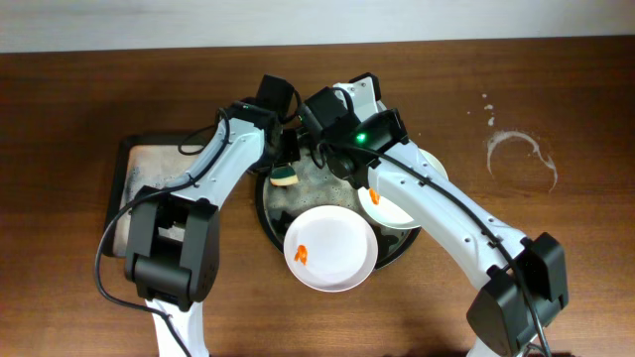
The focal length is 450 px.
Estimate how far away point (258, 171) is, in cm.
85.2
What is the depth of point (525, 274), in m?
0.497
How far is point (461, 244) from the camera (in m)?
0.464
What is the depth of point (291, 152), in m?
0.840
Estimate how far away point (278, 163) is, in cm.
83.9
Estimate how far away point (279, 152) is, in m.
0.801
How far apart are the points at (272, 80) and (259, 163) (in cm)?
17.2
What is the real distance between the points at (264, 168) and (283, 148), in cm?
5.8
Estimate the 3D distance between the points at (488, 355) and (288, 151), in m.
0.468
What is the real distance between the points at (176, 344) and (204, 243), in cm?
19.3
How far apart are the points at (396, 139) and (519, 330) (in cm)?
24.1
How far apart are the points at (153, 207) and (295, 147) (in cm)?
38.0
